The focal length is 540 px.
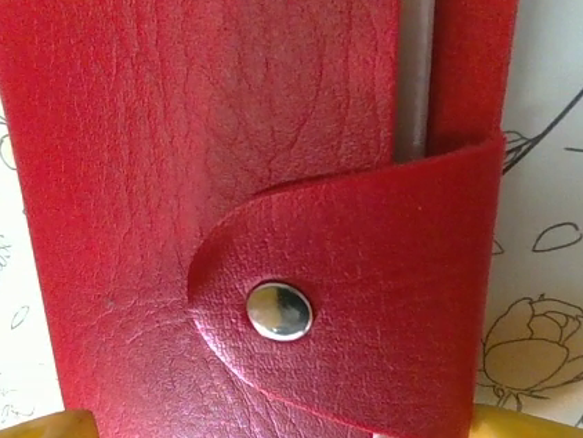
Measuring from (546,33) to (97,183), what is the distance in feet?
0.222

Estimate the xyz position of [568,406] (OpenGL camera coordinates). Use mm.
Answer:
(46, -31, -91)

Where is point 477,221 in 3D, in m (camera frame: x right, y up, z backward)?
(0.022, 0.000, -0.065)

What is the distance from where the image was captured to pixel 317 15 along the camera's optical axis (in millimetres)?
64

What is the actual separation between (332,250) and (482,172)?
2.0 cm

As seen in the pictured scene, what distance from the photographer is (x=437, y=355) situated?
0.070 meters

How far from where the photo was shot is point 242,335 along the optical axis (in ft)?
0.252

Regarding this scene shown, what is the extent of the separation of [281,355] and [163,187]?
30 millimetres

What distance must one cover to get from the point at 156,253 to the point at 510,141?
5.6 centimetres

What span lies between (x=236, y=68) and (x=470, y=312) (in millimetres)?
43

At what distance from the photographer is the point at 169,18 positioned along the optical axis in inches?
2.75

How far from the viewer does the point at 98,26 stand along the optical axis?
0.074 meters

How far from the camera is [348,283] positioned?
70mm

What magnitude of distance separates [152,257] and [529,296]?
2.35 inches

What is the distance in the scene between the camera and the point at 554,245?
3.22 inches

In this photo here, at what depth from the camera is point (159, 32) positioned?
2.80 inches

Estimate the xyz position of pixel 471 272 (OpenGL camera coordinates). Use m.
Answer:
(0.022, -0.007, -0.067)

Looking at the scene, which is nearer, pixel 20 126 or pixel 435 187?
pixel 435 187

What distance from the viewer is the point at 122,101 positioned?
0.077 meters
